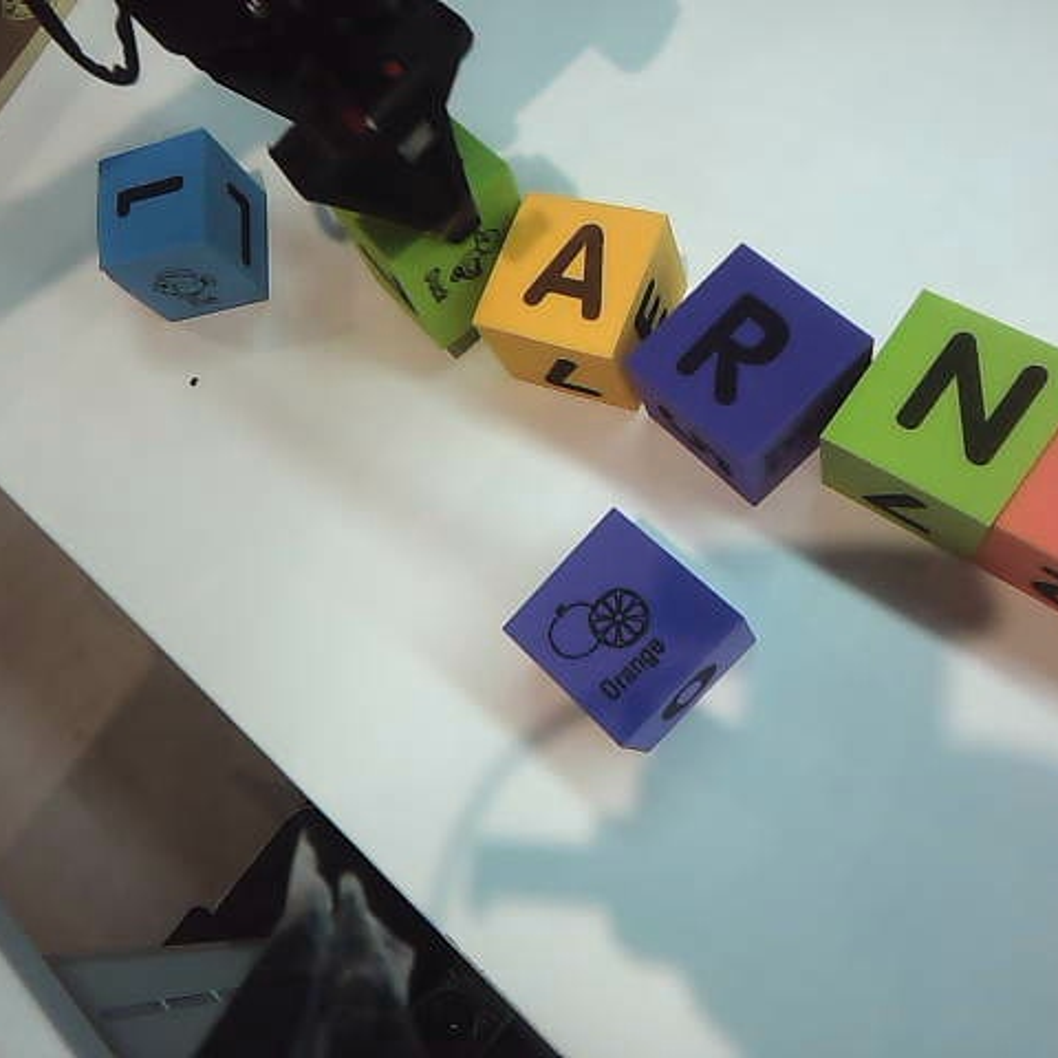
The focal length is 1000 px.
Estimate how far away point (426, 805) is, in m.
0.368
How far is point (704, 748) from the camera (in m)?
0.336
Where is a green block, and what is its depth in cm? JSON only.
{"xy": [435, 276], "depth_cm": 35.5}
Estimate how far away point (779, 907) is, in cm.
31.8
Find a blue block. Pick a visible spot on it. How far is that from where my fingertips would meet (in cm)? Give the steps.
Where the fingertips would meet: pixel (331, 916), depth ≈ 9.6 cm
Blue block: pixel (184, 236), depth ≈ 40.1 cm
Ahead = object depth − fingertip depth = 40.1 − 9.6 = 30.5 cm
Right of the fingertips ≈ -8.7 cm
Down from the fingertips ≈ -15.2 cm
Distance = √(ahead² + right² + down²) = √(30.5² + (-8.7)² + (-15.2)²) = 35.2 cm
